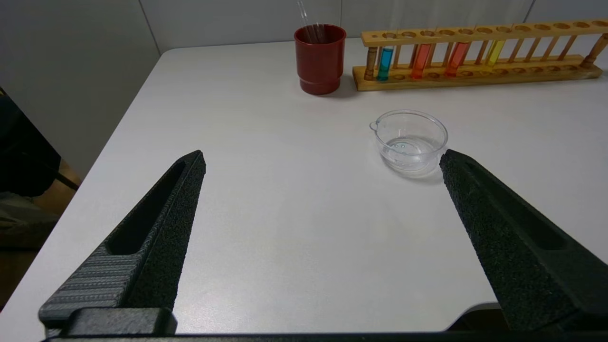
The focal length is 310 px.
How far back from the lens is pixel 512,290? Answer in a sentence.
Answer:
Pixel 512,290 has a depth from the camera of 81 mm.
Distance from pixel 367,250 to pixel 158,253? Answer in a sentence.
Answer:
The straight-line distance between pixel 158,253 and pixel 367,250 is 257 mm.
Pixel 537,202 further away than pixel 83,166? Reply YES or NO.
Answer:
NO
At what distance from the camera does pixel 433,168 appear? Answer in a sentence.
Answer:
The distance from the camera to pixel 433,168 is 378 mm.
Please determine whether pixel 158,253 is closer to the camera than pixel 232,302. Reply YES or NO.
Answer:
YES
